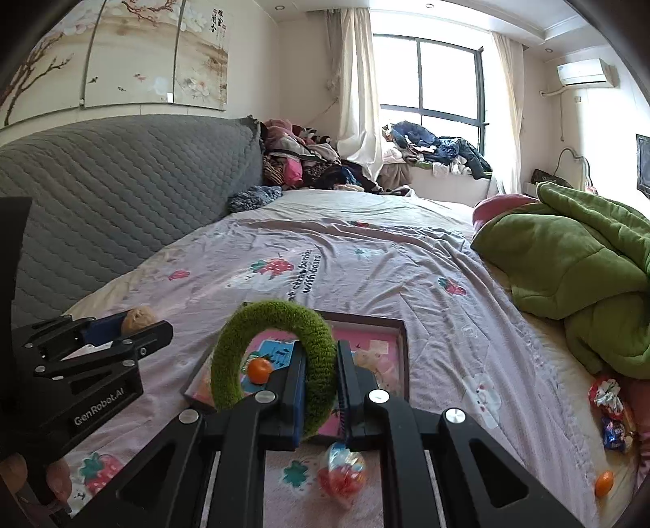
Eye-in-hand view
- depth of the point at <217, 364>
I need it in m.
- 0.12 m
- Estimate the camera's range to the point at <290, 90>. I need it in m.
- 2.13 m
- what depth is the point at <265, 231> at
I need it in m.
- 0.87 m
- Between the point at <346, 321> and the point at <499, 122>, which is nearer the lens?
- the point at <346, 321>
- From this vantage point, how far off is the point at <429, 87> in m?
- 2.32 m
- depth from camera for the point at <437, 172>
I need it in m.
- 2.33 m
